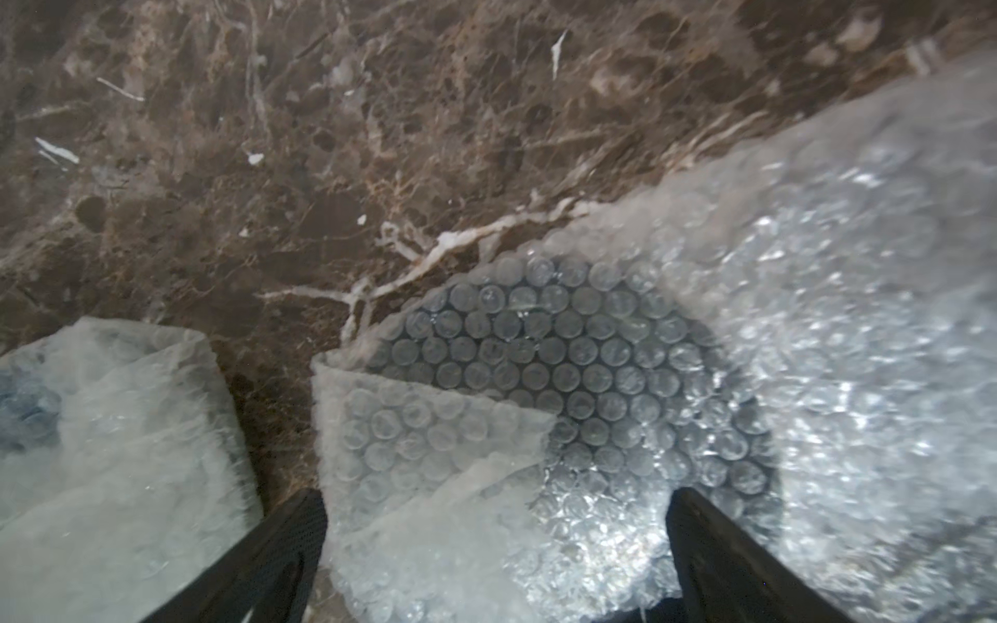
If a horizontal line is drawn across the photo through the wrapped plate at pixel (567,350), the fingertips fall below it.
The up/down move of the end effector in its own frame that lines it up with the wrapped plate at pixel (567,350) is 2.2 centimeters up.
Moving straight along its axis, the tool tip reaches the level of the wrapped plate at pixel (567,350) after 4.0 centimeters.
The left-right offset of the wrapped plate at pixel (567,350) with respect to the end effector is 2.5 centimeters right.
